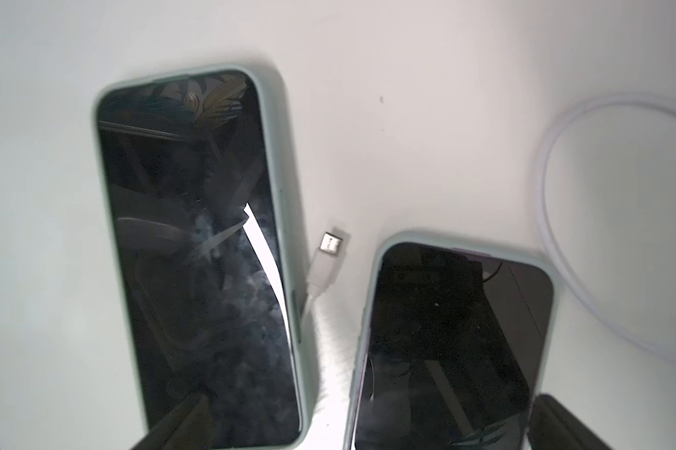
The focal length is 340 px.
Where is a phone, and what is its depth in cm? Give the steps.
Position in the image: (187, 133)
Edges: (178, 74), (233, 449)
Apparent size = √((233 − 178)² + (449 − 74)²) = 379 px
Physical size ≈ 14.7 cm
Depth = focal length × physical size / apparent size = 340 × 14.7 / 379 = 13.2 cm
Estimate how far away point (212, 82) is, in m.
0.134
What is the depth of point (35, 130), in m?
0.149
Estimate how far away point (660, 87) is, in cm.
13.8
